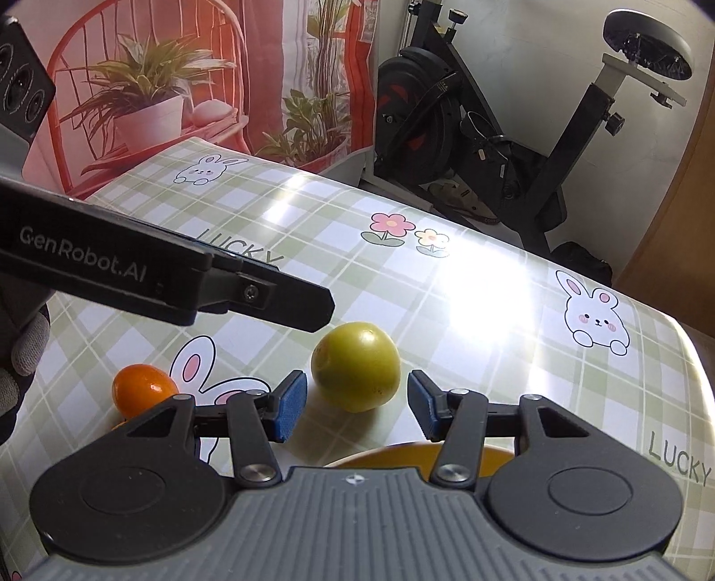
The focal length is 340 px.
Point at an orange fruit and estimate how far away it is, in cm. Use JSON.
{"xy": [143, 390], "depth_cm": 14.5}
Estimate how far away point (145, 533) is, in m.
0.035
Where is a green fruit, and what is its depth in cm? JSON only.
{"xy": [355, 365], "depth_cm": 15.3}
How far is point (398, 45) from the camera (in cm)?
105.2
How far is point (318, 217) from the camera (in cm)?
30.0
